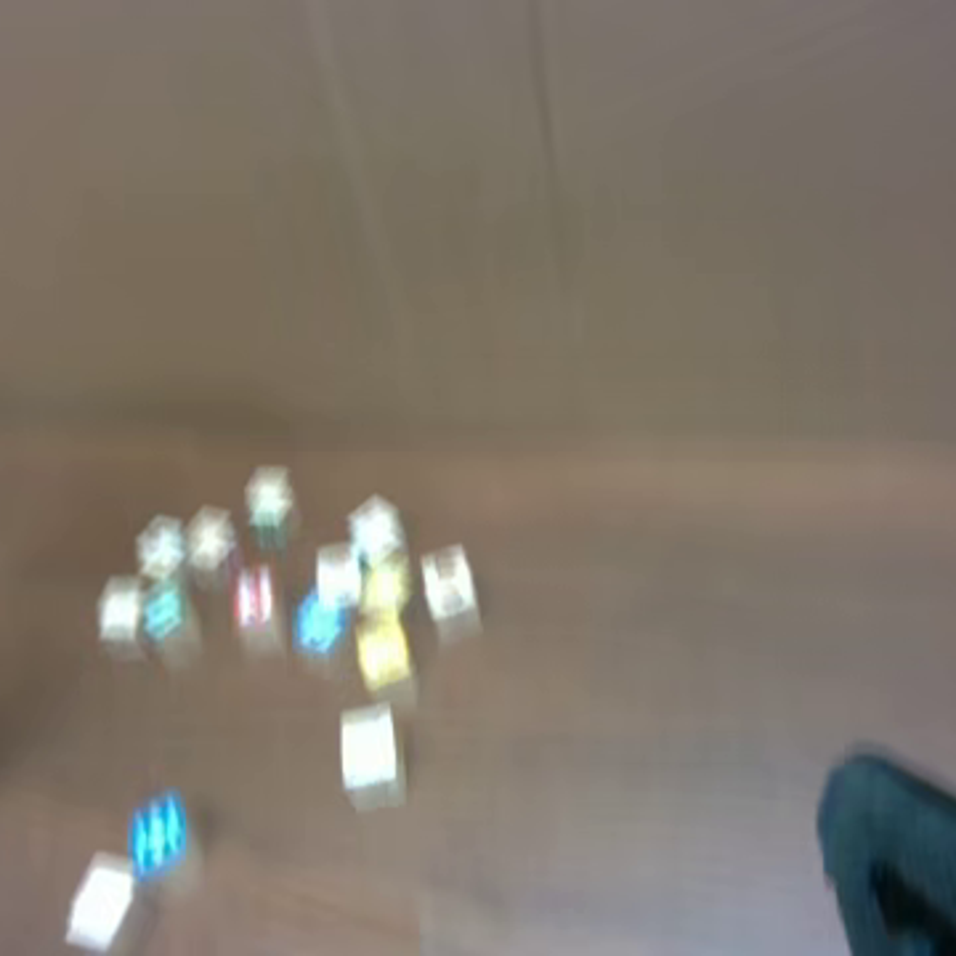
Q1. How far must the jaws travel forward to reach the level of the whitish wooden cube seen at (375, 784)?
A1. approx. 0.306 meters

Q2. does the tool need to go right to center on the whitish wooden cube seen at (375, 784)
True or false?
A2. false

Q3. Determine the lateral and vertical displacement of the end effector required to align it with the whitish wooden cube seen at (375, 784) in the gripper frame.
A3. 0.023 meters to the left, 0.298 meters down

